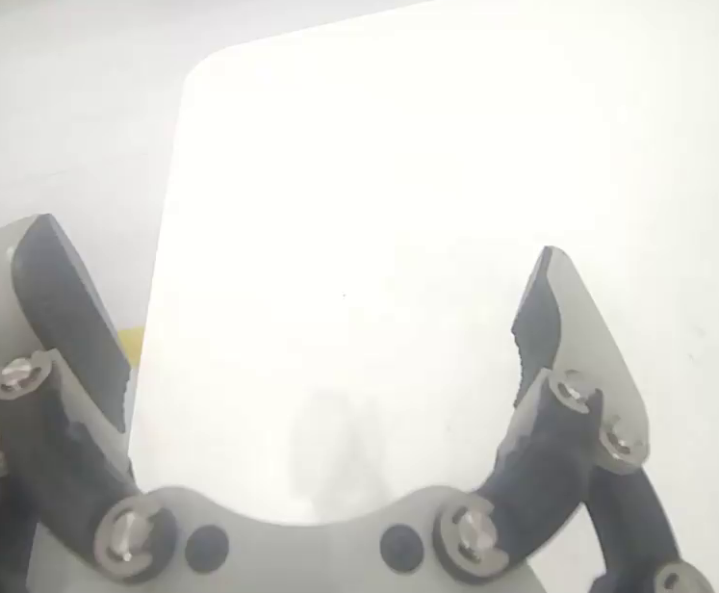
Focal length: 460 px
Guess how far the spot at 392,516 is from the lens. Answer in mm. Just the number. Answer: 67
Is it the spot at 157,33 or the spot at 490,390 that's closer to the camera? Answer: spot at 490,390
Farther one, the spot at 558,305 or the spot at 632,74? Answer: spot at 632,74
Guess how far the spot at 696,241 is from the lens. Answer in mm. Just the number. Answer: 268
